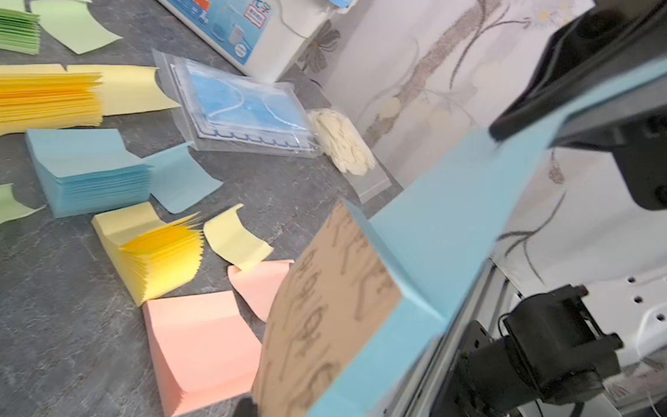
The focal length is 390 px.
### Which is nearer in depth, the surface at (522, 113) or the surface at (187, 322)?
The surface at (522, 113).

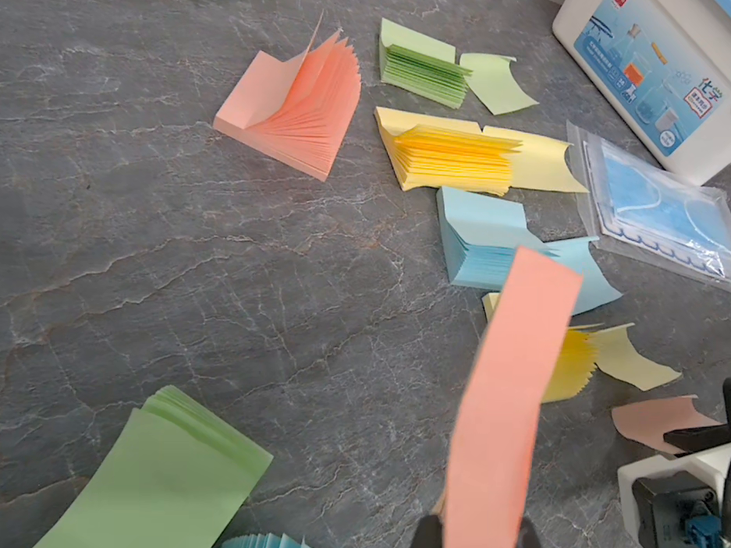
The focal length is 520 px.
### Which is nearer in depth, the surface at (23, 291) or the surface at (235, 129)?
The surface at (23, 291).

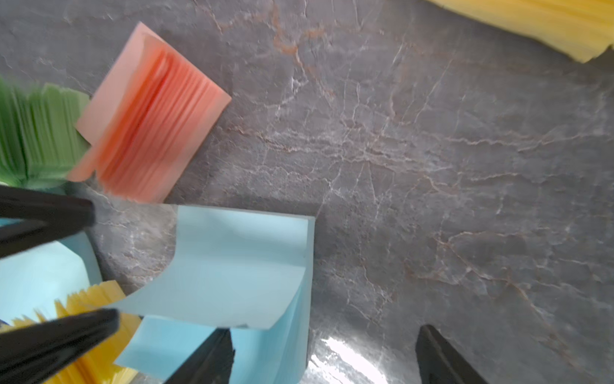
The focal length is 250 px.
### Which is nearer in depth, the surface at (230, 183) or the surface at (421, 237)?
The surface at (421, 237).

